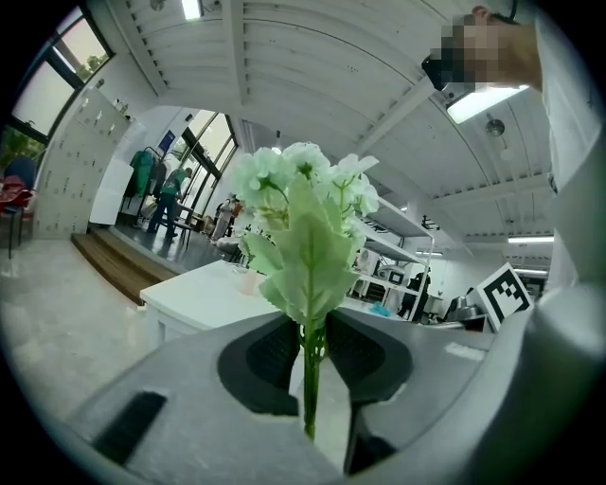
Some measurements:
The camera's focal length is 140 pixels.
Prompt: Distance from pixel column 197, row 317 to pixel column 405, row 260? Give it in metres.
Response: 2.47 metres.

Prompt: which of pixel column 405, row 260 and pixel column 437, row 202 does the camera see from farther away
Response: Pixel column 437, row 202.

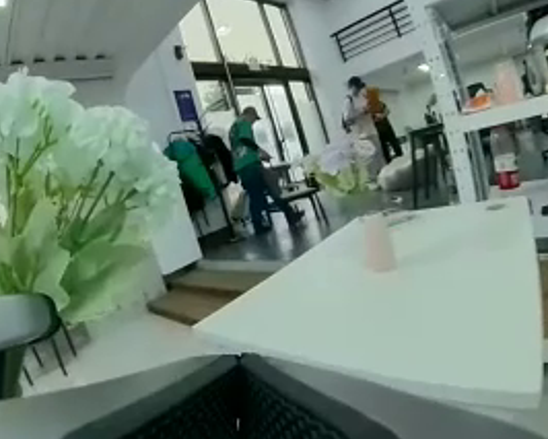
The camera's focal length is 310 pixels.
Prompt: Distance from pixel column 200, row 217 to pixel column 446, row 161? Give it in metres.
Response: 2.86 metres.

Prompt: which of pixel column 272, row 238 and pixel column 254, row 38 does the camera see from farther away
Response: Pixel column 254, row 38.

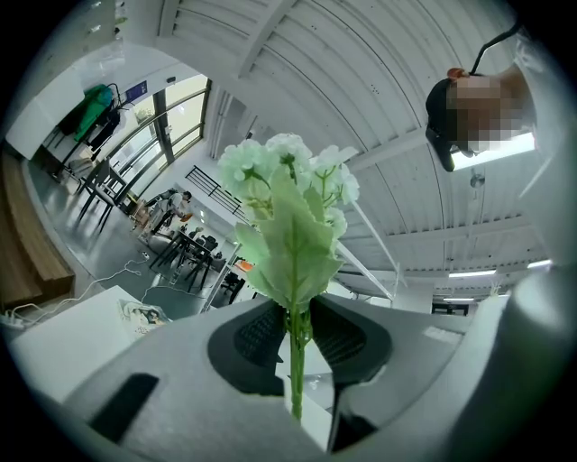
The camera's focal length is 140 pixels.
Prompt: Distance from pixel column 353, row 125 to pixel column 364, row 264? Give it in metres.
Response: 2.06 metres.

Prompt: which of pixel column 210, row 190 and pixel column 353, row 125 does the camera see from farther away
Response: Pixel column 210, row 190.

